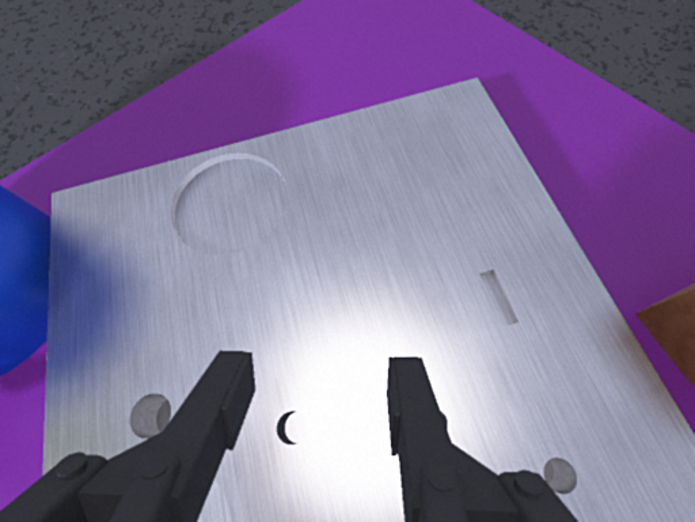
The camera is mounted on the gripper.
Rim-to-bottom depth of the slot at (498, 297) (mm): 4 millimeters
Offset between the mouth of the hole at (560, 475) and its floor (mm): 16 millimeters
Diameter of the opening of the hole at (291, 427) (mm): 11 millimeters
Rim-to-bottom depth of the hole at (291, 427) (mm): 14 millimeters
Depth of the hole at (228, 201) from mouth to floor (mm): 4 millimeters
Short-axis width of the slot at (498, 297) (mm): 6 millimeters
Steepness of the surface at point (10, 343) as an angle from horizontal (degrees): 90°
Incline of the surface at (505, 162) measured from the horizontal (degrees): 0°
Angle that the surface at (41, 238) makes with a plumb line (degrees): 0°
